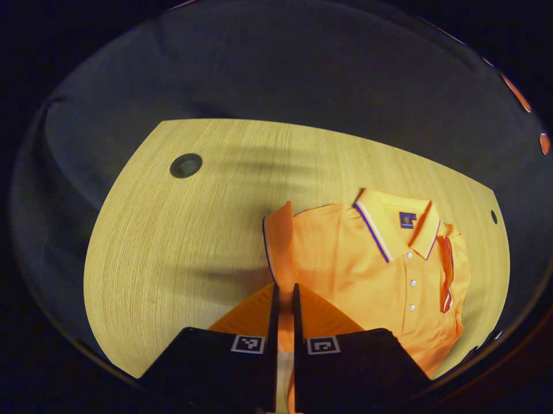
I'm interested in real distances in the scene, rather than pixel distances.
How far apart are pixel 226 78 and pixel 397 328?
49.7 centimetres

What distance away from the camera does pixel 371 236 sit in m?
0.216

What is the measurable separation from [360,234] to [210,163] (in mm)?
245

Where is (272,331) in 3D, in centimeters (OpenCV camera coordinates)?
(-0.3, 7.3, 7.5)

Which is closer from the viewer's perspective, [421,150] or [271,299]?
[271,299]

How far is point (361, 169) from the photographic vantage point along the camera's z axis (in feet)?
0.922

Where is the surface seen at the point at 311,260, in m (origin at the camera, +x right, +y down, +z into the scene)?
(0.041, 0.070, 0.202)

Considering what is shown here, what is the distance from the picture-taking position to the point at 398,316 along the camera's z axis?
15.9cm

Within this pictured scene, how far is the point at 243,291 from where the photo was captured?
0.180m

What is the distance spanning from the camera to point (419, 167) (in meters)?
0.306

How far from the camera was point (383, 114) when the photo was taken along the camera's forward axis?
0.843 feet

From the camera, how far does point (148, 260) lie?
0.184m

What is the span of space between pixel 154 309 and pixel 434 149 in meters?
0.615

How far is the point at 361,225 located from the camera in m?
0.224

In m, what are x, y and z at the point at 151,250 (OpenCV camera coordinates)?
(-0.161, 0.062, 0.191)

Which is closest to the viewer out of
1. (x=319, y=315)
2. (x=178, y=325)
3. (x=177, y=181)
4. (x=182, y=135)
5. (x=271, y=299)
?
(x=319, y=315)

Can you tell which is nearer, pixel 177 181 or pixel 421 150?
pixel 177 181

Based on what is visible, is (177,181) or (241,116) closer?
(177,181)

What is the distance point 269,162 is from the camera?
27.2 centimetres

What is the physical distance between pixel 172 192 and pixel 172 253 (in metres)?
0.098

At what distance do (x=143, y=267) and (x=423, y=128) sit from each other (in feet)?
1.795

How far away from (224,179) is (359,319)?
0.274 m

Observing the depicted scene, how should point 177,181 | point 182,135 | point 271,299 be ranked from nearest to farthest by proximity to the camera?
point 271,299, point 177,181, point 182,135
